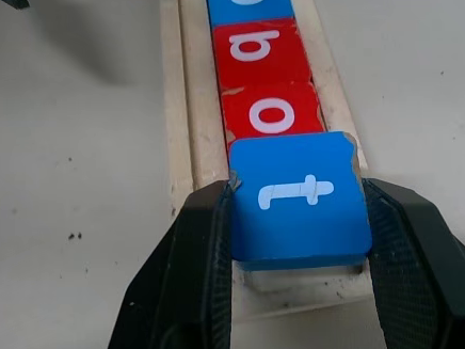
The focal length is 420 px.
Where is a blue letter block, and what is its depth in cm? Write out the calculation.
Location: (300, 213)
Opposite edges: (293, 136), (303, 267)
Size in the image = √((303 − 293)² + (267 − 136)²) = 131 px
Actual size ≈ 3.1 cm
Distance from the camera = focal length × actual size / size in the image = 420 × 3.1 / 131 = 9.9 cm
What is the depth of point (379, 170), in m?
0.131
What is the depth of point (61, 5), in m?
0.174
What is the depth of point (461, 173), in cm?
13.0
